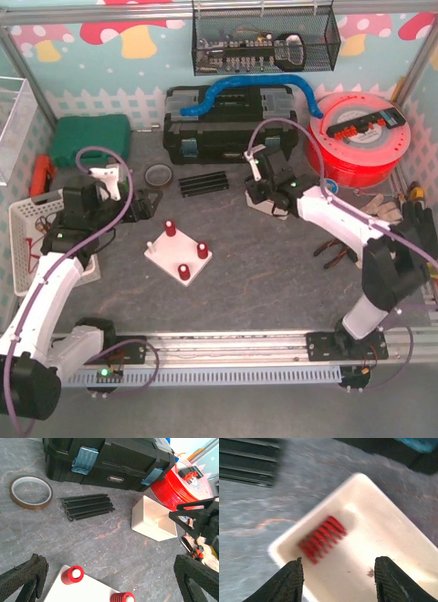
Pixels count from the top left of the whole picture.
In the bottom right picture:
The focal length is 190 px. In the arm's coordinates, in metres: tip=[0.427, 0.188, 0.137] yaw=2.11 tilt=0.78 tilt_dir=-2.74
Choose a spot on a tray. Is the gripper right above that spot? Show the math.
Tray: pixel (408, 548)
Spot straight below the gripper: (317, 569)
Offset right in the image ≈ 0.097 m
Offset up in the image ≈ 0.021 m
Image right, in the arm's axes = (cos(yaw), sin(yaw)) = (cos(2.11), sin(2.11)) = (-0.513, 0.858)
Image up, in the arm's axes = (-sin(yaw), cos(yaw)) = (-0.858, -0.513)
Move = offset right × image right + offset up × image up = 0.097 × (-0.513, 0.858) + 0.021 × (-0.858, -0.513) = (-0.068, 0.072) m
New position = tip + move = (0.427, 0.188) + (-0.068, 0.072) = (0.359, 0.260) m
Distance to move = √((-0.068)² + 0.072²) = 0.099 m
Lined up (within 0.02 m)? 0.099 ≥ 0.02, so no
